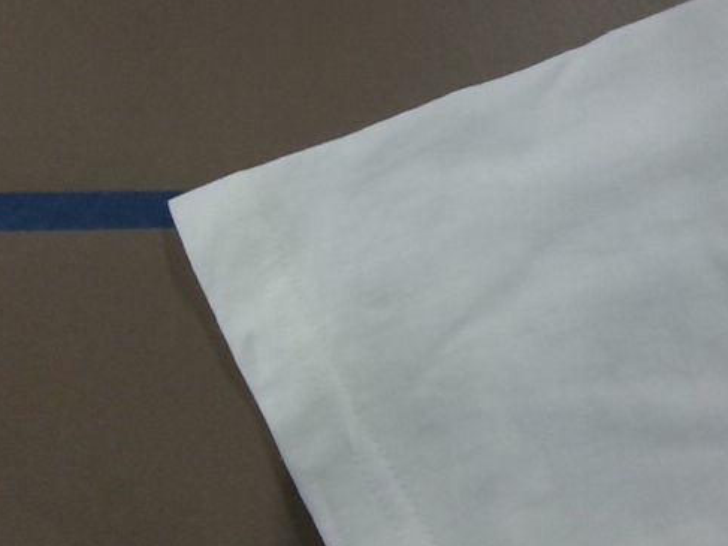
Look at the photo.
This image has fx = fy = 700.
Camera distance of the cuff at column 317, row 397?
Somewhere near 17.1cm.
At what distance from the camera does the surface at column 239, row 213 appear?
Maybe 17.8cm.
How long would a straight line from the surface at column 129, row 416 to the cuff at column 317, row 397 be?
~4.5cm
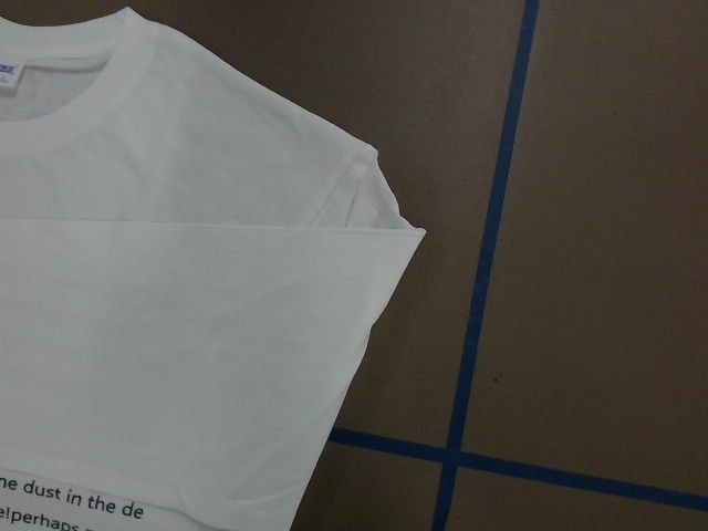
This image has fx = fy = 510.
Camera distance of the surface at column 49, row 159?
Somewhere near 36.0cm.
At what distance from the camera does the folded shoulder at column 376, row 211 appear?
Maybe 35.5cm.
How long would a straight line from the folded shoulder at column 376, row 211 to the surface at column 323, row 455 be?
~16.9cm
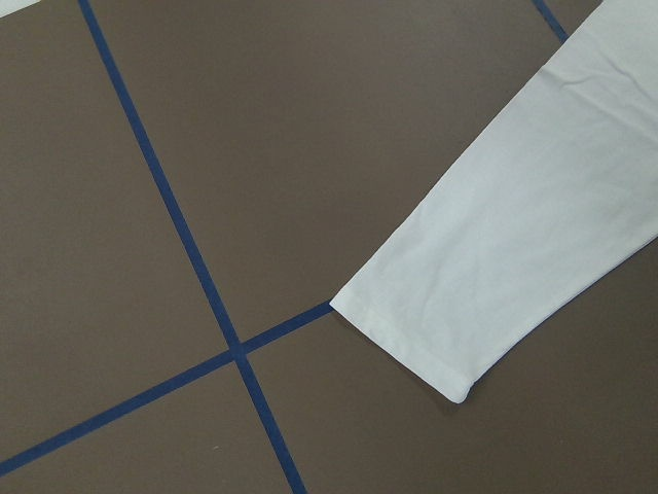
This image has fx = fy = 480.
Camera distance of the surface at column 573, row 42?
Somewhere near 45.4cm.
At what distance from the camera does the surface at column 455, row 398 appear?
Maybe 37.9cm.
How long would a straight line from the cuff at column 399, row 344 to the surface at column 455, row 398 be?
~6.0cm
